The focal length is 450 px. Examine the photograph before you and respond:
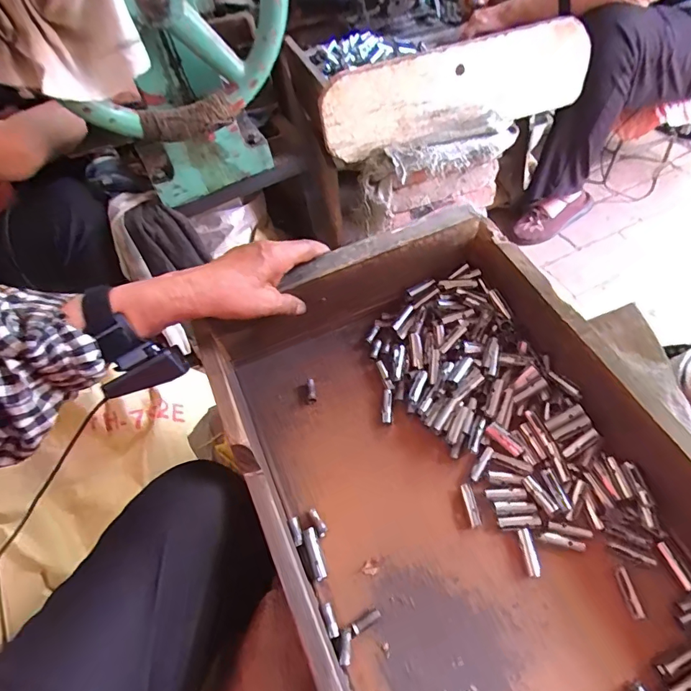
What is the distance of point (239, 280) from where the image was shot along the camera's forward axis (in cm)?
38.7

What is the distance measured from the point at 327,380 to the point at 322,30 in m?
1.19

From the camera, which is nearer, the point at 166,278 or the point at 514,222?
the point at 166,278

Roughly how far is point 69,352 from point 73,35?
46.3 centimetres

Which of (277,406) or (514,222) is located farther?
(514,222)

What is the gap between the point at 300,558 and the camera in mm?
403

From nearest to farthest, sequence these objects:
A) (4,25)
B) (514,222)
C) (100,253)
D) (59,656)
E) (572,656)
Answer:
(572,656)
(59,656)
(4,25)
(100,253)
(514,222)

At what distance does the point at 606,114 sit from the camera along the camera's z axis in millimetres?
972

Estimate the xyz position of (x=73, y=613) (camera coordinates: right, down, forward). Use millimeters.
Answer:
(-242, 238, 403)

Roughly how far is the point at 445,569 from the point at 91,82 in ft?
2.35

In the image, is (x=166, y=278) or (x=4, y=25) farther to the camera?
(x=4, y=25)

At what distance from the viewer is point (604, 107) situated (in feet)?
3.12

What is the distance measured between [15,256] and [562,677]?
97.7cm

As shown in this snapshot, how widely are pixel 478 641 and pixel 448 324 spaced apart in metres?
0.29

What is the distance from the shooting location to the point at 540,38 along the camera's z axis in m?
0.79

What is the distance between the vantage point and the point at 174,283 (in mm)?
378

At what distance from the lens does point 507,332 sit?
461 mm

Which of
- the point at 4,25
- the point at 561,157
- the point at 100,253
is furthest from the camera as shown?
the point at 561,157

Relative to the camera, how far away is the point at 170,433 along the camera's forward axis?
2.174ft

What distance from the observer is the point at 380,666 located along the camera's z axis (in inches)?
14.36

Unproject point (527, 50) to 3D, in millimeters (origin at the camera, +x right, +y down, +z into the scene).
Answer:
(320, -521, 798)

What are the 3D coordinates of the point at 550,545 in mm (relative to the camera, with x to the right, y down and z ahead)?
(177, 172, 391)

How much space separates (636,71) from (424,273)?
775mm
